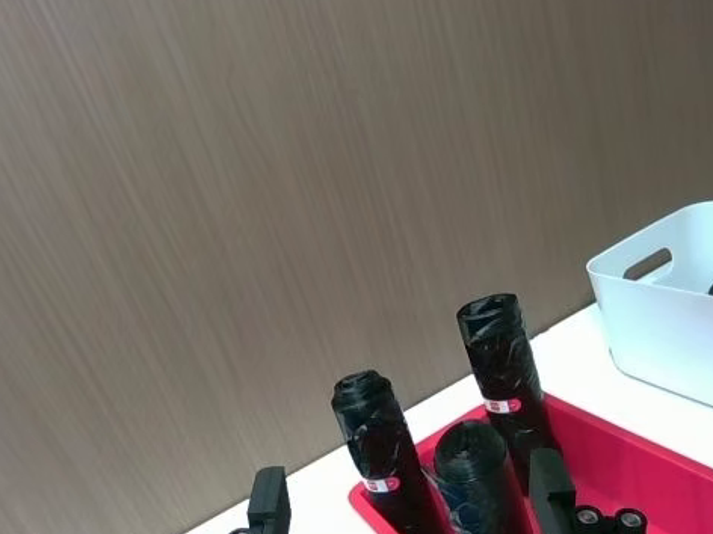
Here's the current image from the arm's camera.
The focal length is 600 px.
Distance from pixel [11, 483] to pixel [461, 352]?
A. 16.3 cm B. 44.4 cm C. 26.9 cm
B.
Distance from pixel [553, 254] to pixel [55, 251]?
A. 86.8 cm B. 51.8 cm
B.
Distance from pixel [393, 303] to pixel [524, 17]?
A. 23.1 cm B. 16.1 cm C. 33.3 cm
C.
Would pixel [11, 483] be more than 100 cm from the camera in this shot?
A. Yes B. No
B.
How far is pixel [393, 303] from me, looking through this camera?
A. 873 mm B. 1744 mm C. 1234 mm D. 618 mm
D.
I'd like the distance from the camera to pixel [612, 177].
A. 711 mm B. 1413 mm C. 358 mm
A.
